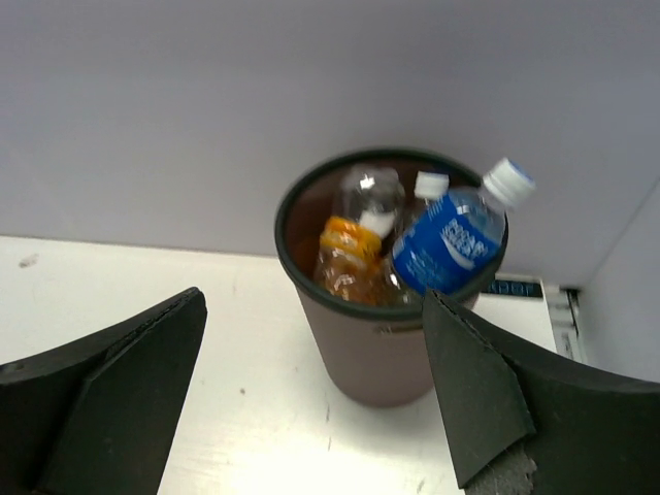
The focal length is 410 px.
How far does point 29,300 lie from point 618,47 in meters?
0.819

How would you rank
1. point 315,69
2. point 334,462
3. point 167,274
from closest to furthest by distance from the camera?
point 315,69 < point 334,462 < point 167,274

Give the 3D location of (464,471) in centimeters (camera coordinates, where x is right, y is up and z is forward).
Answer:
(3.5, -5.6, 10.4)

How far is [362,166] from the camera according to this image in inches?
15.86

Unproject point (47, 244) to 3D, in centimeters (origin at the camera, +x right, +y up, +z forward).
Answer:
(-50.1, 1.6, 70.9)

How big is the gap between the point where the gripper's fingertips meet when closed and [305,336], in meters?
0.415

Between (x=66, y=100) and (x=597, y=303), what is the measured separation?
2.390ft

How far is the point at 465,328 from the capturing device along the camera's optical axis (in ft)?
0.342

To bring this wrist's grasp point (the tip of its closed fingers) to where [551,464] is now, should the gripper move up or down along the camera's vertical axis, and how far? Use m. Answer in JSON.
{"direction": "down", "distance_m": 0.018}

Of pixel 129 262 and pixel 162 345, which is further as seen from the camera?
pixel 129 262

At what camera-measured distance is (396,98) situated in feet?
1.362

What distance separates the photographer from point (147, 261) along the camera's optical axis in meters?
0.664

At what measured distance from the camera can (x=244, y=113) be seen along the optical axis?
0.459m

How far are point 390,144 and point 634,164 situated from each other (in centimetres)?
25.8

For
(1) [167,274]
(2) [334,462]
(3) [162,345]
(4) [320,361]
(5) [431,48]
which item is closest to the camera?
(3) [162,345]

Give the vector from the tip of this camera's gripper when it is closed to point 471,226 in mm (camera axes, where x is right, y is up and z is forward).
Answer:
(108, 36, 139)

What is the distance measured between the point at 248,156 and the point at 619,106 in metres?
0.399

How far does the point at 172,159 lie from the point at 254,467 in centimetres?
39.3

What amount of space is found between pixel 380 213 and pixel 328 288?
87 millimetres

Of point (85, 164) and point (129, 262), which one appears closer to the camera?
point (85, 164)

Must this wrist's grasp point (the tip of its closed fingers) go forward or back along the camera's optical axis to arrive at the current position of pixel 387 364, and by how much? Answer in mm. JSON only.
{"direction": "forward", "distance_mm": 218}

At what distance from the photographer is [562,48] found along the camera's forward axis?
0.352 metres

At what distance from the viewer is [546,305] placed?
554mm

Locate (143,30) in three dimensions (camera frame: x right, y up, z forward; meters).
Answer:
(-0.189, 0.226, 0.405)

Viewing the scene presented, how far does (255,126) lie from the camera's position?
469 mm

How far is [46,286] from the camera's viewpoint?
0.648 meters

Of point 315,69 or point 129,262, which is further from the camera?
point 129,262
